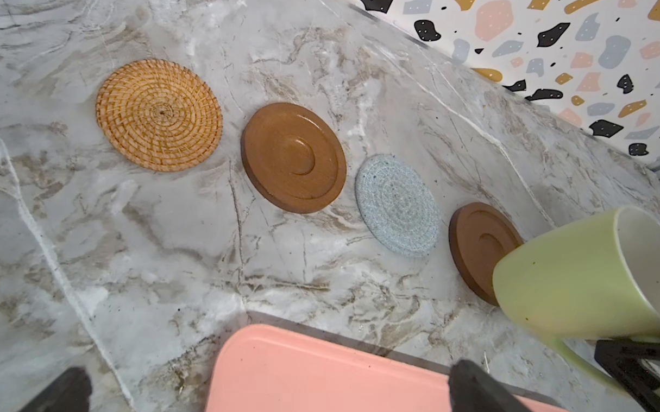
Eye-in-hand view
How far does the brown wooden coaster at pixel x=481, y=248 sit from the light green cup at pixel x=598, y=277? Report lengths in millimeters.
162 millimeters
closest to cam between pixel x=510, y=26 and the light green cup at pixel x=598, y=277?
The light green cup at pixel x=598, y=277
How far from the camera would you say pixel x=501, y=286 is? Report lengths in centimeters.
35.2 centimeters
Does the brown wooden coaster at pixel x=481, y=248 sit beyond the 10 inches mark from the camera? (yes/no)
Yes
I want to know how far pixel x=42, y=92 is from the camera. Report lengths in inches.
9.9 inches
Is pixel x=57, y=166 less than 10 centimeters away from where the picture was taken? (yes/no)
No
